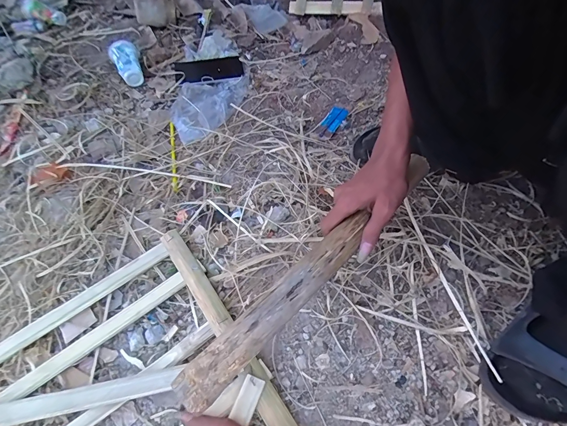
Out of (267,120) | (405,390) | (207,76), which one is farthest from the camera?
(207,76)

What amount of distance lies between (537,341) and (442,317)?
0.327 feet

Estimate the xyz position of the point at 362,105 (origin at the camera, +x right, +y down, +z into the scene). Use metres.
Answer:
(0.167, -0.227, 0.661)

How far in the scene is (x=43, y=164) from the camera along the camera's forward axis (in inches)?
23.64

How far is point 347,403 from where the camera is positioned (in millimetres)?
370

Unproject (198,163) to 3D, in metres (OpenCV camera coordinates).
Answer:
(-0.164, -0.094, 0.602)

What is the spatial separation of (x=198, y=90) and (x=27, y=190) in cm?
39.0

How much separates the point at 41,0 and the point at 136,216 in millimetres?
872

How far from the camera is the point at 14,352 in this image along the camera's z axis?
41.5 centimetres

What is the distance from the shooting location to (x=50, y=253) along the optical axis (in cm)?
49.1

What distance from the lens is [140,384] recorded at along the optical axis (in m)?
0.375

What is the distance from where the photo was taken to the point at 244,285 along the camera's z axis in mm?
465

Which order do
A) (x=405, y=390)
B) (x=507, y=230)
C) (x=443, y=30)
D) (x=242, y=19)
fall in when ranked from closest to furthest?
(x=443, y=30) → (x=405, y=390) → (x=507, y=230) → (x=242, y=19)

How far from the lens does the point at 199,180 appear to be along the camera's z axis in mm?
579

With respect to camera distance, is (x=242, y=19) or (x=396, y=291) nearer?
(x=396, y=291)

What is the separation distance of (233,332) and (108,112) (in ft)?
2.032

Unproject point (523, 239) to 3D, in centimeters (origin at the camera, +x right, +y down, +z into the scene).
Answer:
(36.2, 4.0, 47.3)

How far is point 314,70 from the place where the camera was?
29.00 inches

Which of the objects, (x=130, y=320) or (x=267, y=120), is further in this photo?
(x=267, y=120)

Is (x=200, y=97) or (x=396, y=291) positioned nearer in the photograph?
(x=396, y=291)

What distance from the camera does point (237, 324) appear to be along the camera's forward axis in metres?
0.327

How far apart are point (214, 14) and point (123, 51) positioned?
29.7 centimetres

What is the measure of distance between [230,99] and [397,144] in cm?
43.9
